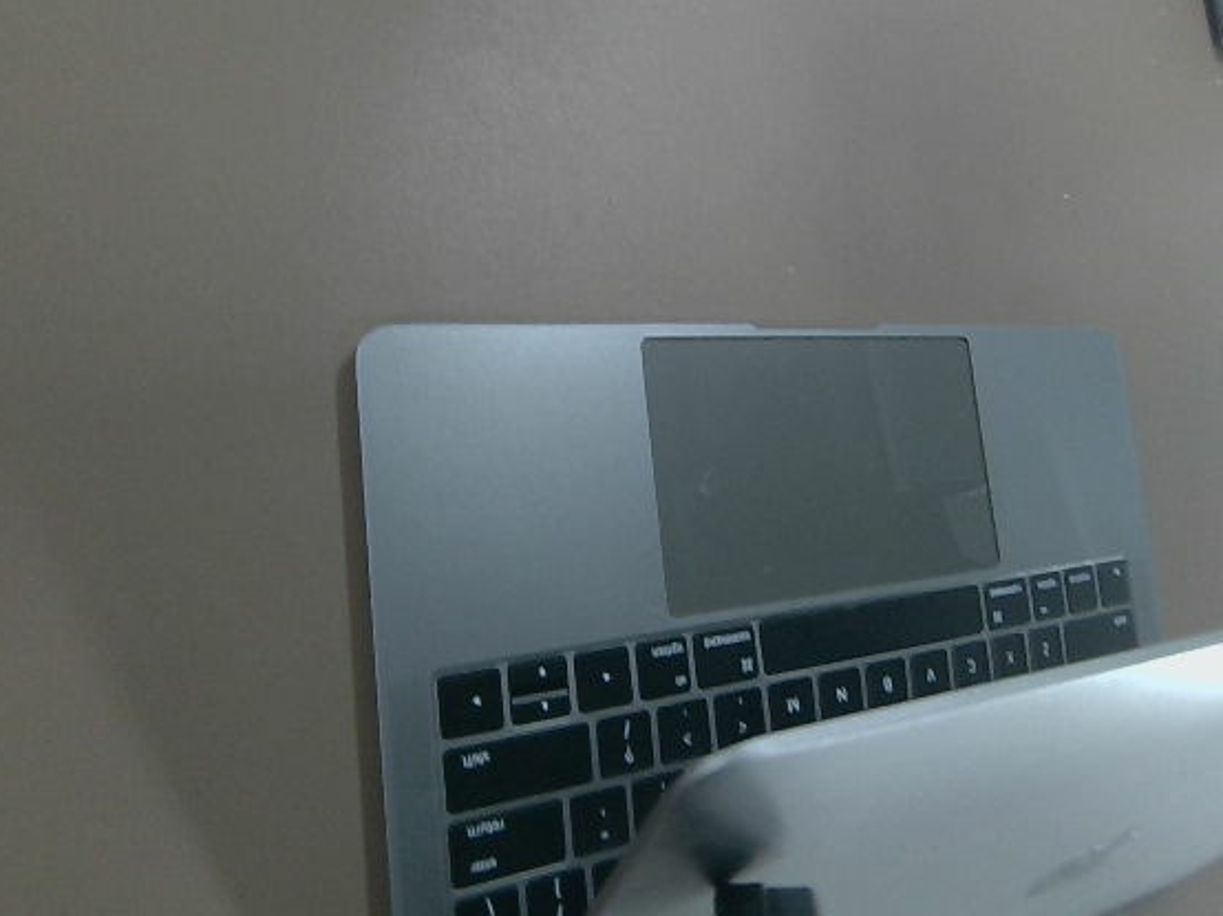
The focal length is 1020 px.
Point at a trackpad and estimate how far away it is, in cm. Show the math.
Position in the image: (813, 464)
Edge pixels: (799, 337), (835, 593)
Size in pixels = √((835 - 799)² + (593 - 337)²) = 259 px
Real size ≈ 8.5 cm
Distance from the camera = focal length × real size / size in pixels = 1020 × 8.5 / 259 = 33.5 cm
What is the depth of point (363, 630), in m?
0.269
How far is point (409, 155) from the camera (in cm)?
29.5
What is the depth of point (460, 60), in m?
0.307
